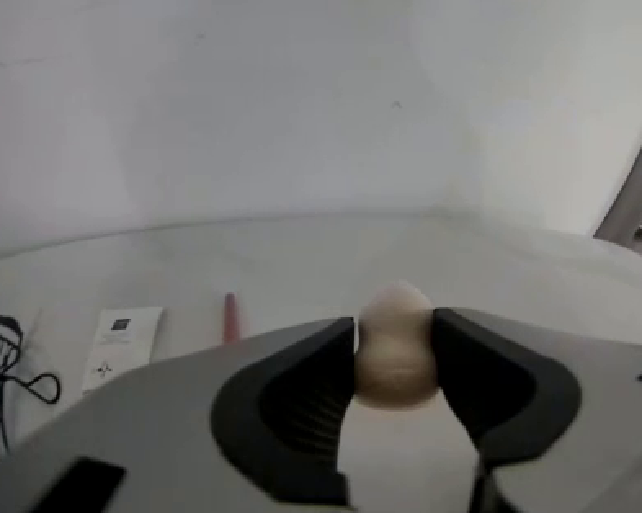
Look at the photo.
Of pixel 157,107 and pixel 485,343, the one nearer the lens is pixel 485,343.
The camera is separated from the beige makeup sponge at 394,347 by 10 cm.
Relative to the camera, pixel 285,111 sits at a depth of 19 cm.
